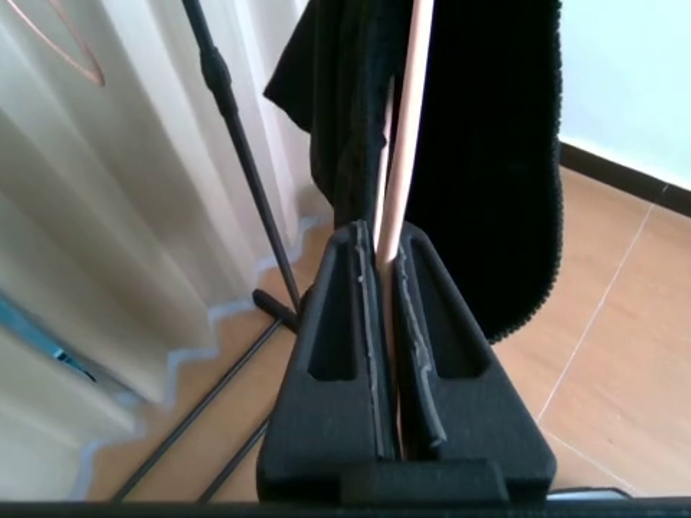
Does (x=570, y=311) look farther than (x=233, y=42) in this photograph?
Yes

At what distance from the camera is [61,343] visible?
2.965 feet

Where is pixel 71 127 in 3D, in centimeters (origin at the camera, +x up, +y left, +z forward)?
(21.9, 45.8, 77.3)

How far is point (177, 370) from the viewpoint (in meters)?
1.263

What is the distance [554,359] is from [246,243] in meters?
0.866

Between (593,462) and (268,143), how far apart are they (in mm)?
1038

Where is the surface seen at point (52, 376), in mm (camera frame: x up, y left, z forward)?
(-229, 573, 905)

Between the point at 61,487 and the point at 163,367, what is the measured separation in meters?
0.333

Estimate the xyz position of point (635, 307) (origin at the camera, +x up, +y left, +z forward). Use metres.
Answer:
(-0.130, -0.775, 1.265)

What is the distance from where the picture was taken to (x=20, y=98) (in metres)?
0.675

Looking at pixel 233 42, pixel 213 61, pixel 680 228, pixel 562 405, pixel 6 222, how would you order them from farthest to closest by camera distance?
pixel 680 228 > pixel 562 405 > pixel 233 42 > pixel 6 222 > pixel 213 61

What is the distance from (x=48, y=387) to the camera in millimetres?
924

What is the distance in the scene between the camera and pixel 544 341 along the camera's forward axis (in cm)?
122.9

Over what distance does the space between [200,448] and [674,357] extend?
1.188 m

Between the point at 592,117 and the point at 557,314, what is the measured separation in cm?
63.0

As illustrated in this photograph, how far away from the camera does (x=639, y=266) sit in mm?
1336

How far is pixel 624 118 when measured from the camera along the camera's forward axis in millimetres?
1377

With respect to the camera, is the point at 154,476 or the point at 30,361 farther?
the point at 154,476

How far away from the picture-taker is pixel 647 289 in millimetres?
1291

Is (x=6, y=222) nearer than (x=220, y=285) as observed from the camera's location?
Yes

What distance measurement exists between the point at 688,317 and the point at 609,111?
619 mm

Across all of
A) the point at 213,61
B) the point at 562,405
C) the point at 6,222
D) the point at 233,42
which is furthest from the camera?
the point at 562,405

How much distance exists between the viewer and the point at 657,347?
1189 mm
